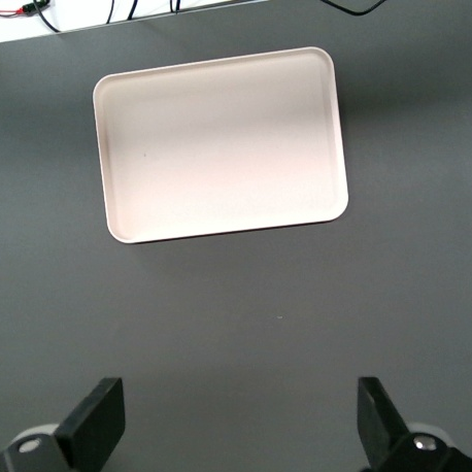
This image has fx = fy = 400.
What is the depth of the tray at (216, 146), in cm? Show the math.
True span: about 38.0 cm
Edge pixels: (100, 159), (340, 131)
Span in the image = sqrt((340 - 100)^2 + (159 - 131)^2) = 242 px
Distance = focal length * true span / span in the image = 400 * 38.0 / 242 = 62.8 cm
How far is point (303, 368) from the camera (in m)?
0.628
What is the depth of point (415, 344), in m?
0.618
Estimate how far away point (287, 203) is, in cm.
62.0
